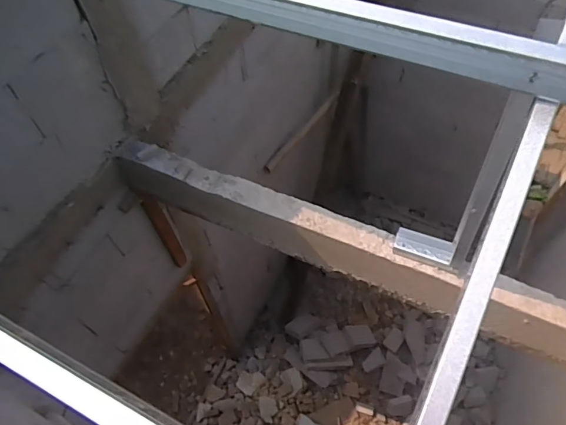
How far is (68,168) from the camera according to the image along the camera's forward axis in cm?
145.5

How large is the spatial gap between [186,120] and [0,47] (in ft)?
2.922

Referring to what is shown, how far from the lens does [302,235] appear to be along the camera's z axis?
4.659 feet

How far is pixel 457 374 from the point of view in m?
0.580

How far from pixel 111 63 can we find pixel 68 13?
8.67 inches

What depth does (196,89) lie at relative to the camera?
6.446 ft

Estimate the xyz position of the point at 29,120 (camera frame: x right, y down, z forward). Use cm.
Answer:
(-73.6, -26.7, 126.5)

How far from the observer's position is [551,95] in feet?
2.267

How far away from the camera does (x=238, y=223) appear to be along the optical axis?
1569mm

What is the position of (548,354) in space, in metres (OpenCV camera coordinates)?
(0.767, 0.408, 1.259)

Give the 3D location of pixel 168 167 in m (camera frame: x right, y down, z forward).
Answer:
(-0.404, -0.159, 1.540)

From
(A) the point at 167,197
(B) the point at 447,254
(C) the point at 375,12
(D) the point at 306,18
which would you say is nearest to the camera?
(C) the point at 375,12

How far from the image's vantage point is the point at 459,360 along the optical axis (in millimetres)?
585

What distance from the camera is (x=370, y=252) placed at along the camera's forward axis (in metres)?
1.318

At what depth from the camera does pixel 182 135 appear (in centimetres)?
197.1

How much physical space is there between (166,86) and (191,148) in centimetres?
39.1

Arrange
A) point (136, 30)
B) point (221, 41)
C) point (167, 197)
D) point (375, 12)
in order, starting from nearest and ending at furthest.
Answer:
point (375, 12)
point (136, 30)
point (167, 197)
point (221, 41)

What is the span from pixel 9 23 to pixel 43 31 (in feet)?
0.328

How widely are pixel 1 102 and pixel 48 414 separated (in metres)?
0.824

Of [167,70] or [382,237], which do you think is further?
[167,70]

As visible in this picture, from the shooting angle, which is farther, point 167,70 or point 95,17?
point 167,70

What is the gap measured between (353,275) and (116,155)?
0.968 metres

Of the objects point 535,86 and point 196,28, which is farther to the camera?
point 196,28
